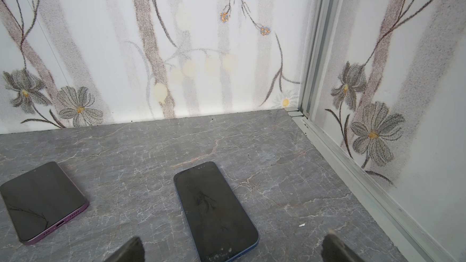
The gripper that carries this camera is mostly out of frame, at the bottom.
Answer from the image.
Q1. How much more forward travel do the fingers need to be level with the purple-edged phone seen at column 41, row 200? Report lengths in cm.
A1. Approximately 13.5 cm

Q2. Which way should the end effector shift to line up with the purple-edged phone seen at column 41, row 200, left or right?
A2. Left

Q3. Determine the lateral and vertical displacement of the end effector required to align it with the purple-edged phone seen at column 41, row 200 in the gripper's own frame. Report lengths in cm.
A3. 26.8 cm left and 9.5 cm down

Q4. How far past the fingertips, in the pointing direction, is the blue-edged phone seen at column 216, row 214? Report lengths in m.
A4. Approximately 0.106 m

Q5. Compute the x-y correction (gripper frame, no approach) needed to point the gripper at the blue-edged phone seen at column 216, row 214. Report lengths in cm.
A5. 1.8 cm left and 9.1 cm down

